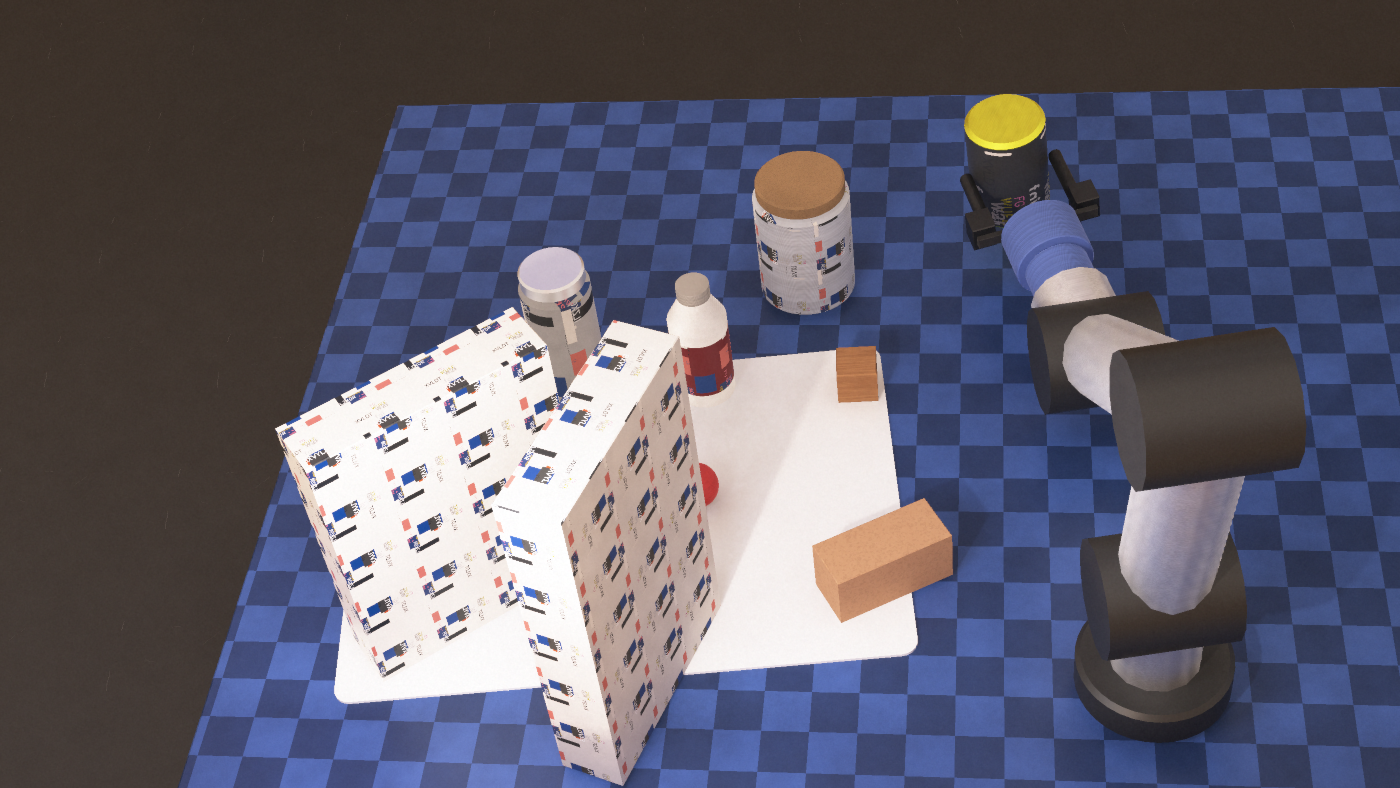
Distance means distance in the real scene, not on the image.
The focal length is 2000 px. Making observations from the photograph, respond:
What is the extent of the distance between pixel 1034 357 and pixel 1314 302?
29.9 cm

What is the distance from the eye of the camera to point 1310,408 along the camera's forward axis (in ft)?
5.737

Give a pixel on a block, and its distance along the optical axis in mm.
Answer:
(856, 374), 1780 mm

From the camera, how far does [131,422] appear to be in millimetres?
3178

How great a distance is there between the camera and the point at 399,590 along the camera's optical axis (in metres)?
1.588

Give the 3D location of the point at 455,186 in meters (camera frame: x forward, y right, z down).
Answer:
(2.079, -0.254, -0.215)

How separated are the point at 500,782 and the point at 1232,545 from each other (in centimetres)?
58.8

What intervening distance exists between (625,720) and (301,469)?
309 mm

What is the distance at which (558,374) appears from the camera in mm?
1794

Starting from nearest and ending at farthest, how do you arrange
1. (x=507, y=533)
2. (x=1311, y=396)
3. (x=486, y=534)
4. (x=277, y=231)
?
1. (x=507, y=533)
2. (x=486, y=534)
3. (x=1311, y=396)
4. (x=277, y=231)

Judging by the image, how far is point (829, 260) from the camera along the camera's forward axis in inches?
72.58

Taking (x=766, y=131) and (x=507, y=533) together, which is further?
(x=766, y=131)

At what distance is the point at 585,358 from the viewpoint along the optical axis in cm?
178.7

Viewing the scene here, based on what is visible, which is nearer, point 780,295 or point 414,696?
point 414,696

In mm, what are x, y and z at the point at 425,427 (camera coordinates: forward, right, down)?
(1497, -205, 25)

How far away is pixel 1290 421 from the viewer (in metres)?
1.236

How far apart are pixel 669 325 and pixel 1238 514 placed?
20.18 inches

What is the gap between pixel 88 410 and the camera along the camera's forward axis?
320.7 centimetres
